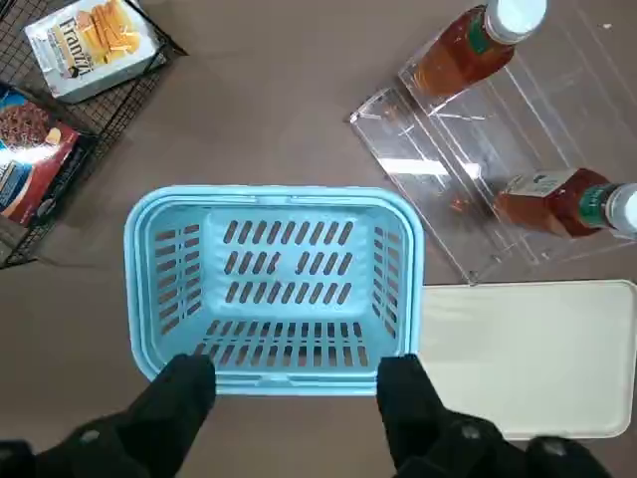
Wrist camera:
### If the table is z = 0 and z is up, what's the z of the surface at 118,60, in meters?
It's 0.050 metres up.

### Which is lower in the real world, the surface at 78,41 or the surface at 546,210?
The surface at 78,41 is lower.

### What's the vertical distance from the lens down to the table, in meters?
It's 0.586 metres up.

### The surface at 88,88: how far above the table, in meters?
Its height is 0.037 metres.

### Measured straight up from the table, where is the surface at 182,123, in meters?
Its height is 0.000 metres.

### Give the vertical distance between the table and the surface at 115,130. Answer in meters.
It's 0.000 metres up.

